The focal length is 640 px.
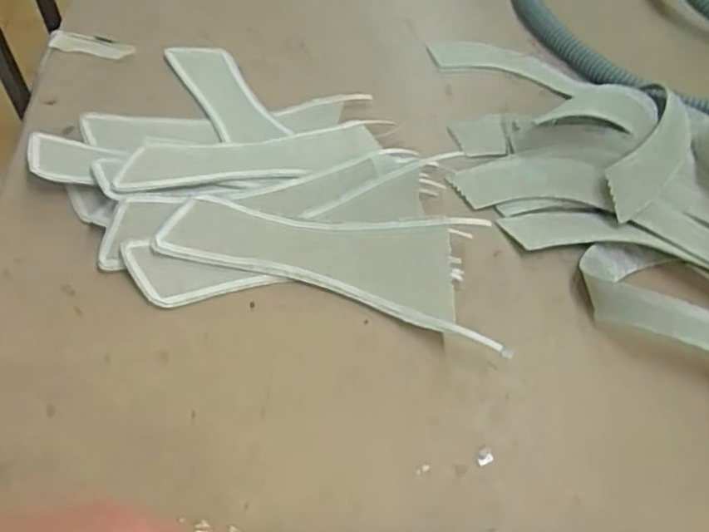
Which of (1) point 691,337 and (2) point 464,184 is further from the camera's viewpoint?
(2) point 464,184

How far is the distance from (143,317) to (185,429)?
0.065 m

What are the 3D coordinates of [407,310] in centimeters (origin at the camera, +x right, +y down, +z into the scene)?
(2.7, 2.2, 32.3)

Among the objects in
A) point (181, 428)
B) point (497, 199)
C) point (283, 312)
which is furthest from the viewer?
point (497, 199)

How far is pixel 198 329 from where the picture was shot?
1.054ft

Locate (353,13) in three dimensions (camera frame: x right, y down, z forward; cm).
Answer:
(-0.1, -18.6, 47.3)

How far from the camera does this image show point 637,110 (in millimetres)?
359

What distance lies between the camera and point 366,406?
0.299 meters

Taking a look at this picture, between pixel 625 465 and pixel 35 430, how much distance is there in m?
0.266

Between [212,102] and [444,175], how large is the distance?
158 millimetres

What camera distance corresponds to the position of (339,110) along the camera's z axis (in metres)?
0.401

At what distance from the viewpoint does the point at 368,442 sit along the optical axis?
289 mm

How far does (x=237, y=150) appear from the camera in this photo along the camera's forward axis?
0.371 meters

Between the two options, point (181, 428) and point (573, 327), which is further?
point (573, 327)

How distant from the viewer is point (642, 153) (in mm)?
358

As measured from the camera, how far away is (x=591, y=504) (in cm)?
28.1

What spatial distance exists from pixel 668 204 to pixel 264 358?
0.236 meters

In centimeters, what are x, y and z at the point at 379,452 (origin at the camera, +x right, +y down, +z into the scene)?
(1.1, 8.4, 28.7)

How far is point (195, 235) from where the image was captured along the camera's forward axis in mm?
338

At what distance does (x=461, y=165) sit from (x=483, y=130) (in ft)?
0.104

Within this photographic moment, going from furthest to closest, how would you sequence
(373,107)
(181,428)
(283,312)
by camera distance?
1. (373,107)
2. (283,312)
3. (181,428)

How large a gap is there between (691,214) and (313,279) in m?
0.212

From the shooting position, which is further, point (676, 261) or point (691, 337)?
point (676, 261)
